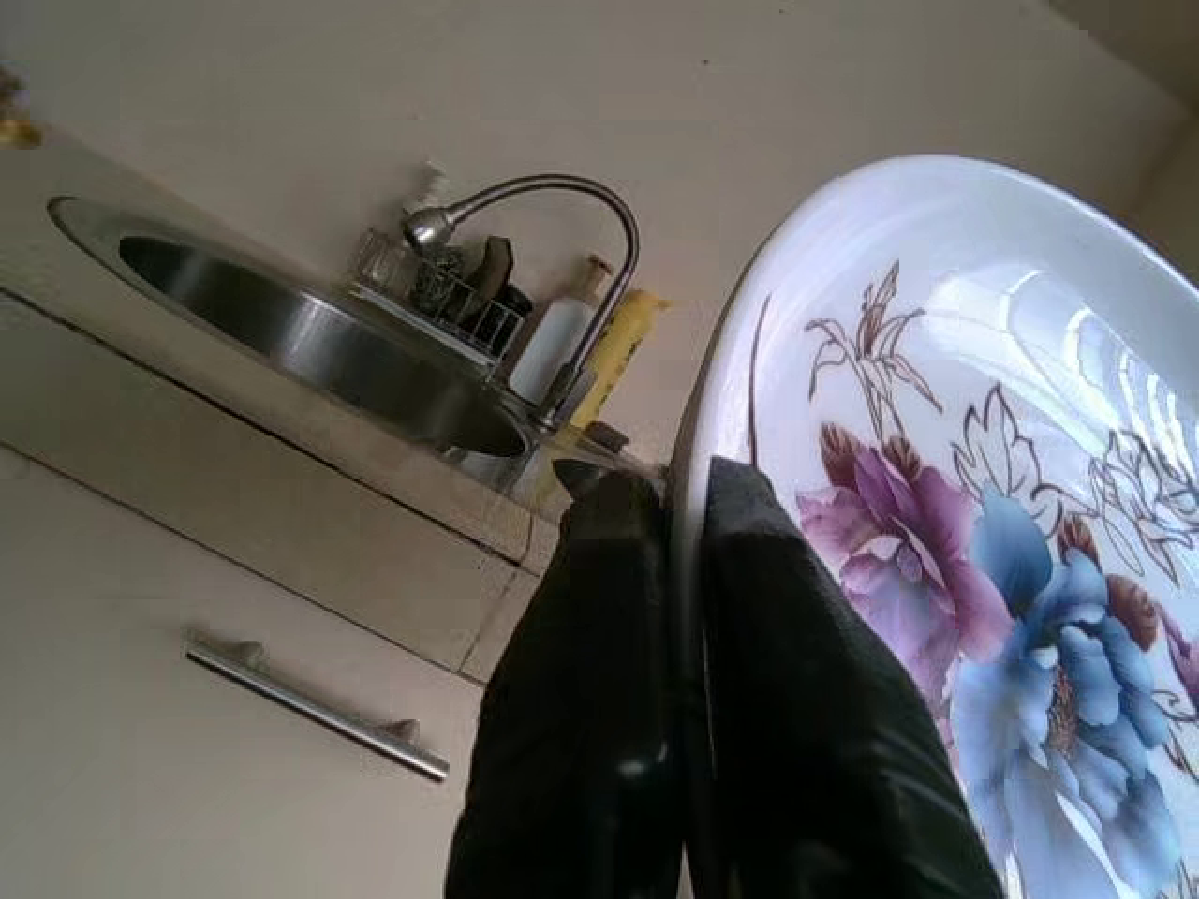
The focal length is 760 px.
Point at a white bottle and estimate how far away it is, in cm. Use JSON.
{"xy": [568, 317], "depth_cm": 89.2}
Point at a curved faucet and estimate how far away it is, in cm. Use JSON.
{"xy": [431, 225], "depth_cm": 69.8}
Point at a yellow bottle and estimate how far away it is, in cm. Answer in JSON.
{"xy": [634, 317], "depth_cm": 91.5}
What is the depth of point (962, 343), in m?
0.161
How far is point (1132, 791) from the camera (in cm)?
13.4
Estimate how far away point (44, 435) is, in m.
0.376
